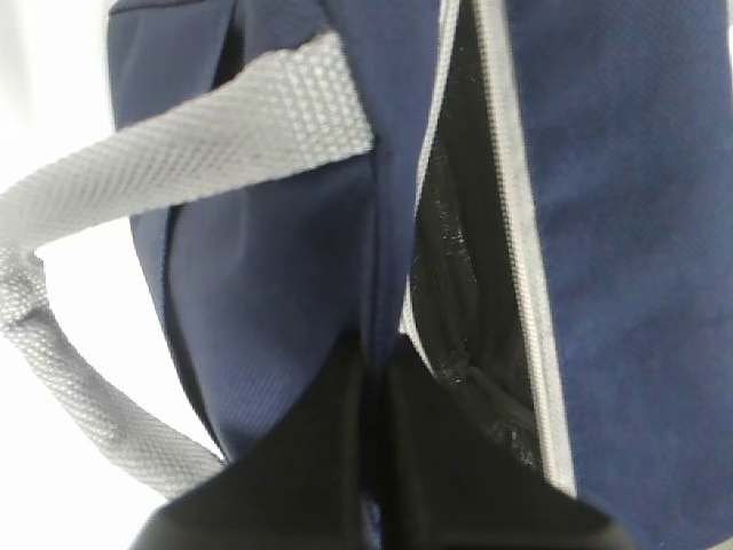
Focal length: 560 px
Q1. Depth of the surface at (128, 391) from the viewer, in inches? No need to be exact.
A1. 12 in

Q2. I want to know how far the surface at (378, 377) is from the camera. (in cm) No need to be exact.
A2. 11 cm

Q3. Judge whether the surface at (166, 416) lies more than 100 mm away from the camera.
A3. Yes

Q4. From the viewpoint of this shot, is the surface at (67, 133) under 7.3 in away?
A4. No

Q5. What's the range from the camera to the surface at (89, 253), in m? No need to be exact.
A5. 0.28 m

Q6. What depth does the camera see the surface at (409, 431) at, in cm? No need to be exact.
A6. 8 cm

